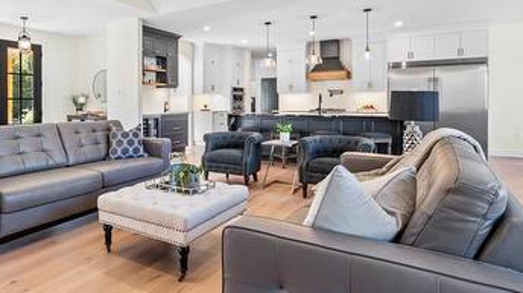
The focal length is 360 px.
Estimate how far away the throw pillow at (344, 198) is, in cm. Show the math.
Endpoints: (308, 210), (398, 229)
Physical span ≈ 32.9 cm
Apparent span = √((398 − 308)² + (229 − 210)²) = 92 px
Depth = focal length × physical span ÷ apparent span = 360 × 32.9 ÷ 92 = 128.7 cm
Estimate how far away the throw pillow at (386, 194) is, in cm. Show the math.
Endpoints: (399, 167), (399, 230)
Physical span ≈ 25.2 cm
Apparent span = 230 − 167 = 63 px
Depth = focal length × physical span ÷ apparent span = 360 × 25.2 ÷ 63 = 144.0 cm
